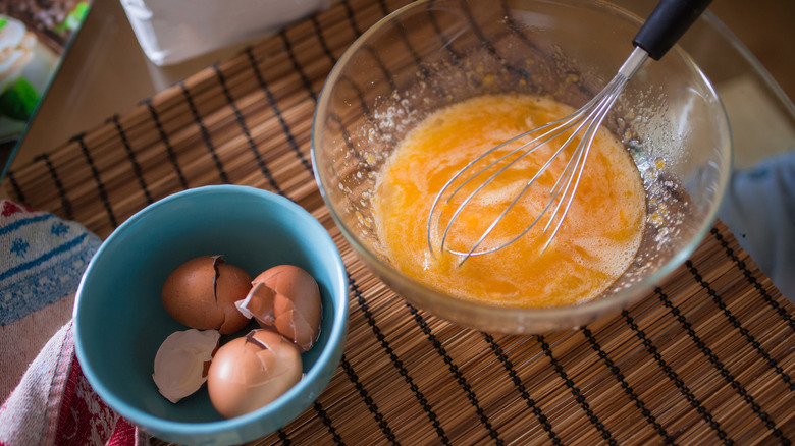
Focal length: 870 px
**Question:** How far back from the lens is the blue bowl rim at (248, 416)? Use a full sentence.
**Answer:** Seen from the camera, the blue bowl rim at (248, 416) lies at a depth of 36.3cm.

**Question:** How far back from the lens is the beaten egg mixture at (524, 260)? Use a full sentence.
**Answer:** Seen from the camera, the beaten egg mixture at (524, 260) lies at a depth of 43.5cm.

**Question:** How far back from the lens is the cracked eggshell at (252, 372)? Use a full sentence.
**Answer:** Seen from the camera, the cracked eggshell at (252, 372) lies at a depth of 37.8cm.

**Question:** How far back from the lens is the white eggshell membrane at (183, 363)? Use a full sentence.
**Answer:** Seen from the camera, the white eggshell membrane at (183, 363) lies at a depth of 40.2cm.

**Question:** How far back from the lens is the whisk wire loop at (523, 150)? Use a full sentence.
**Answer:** Seen from the camera, the whisk wire loop at (523, 150) lies at a depth of 47.2cm.

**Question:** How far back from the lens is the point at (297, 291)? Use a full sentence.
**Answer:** Seen from the camera, the point at (297, 291) lies at a depth of 39.6cm.

